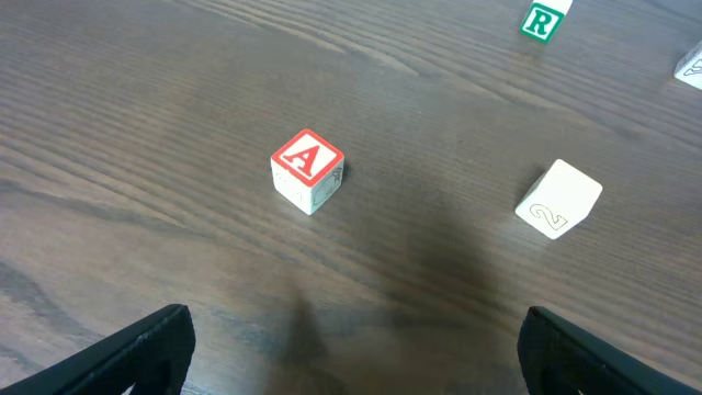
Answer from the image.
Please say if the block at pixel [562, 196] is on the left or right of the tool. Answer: Right
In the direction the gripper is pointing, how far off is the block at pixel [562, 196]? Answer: 11.1 cm
